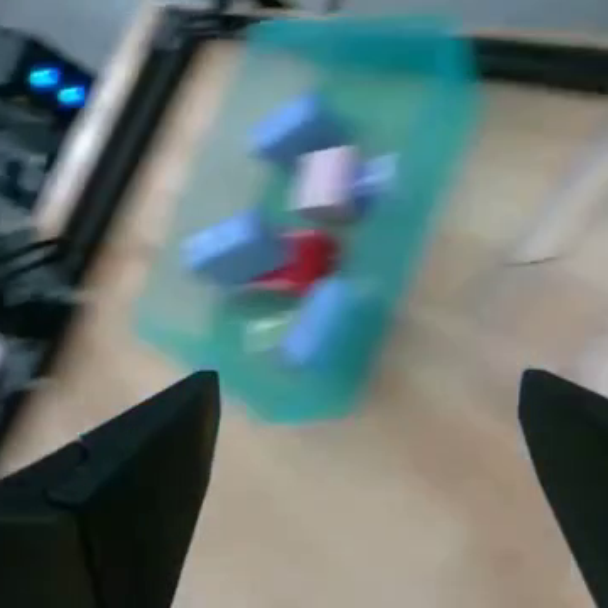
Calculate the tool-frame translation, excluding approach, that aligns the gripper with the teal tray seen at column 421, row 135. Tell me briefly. Go 4.3 centimetres right and 3.3 centimetres up.
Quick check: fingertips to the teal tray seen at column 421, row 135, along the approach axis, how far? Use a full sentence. Along the tool axis, the teal tray seen at column 421, row 135 sits beyond the tool tip by 22.8 centimetres.
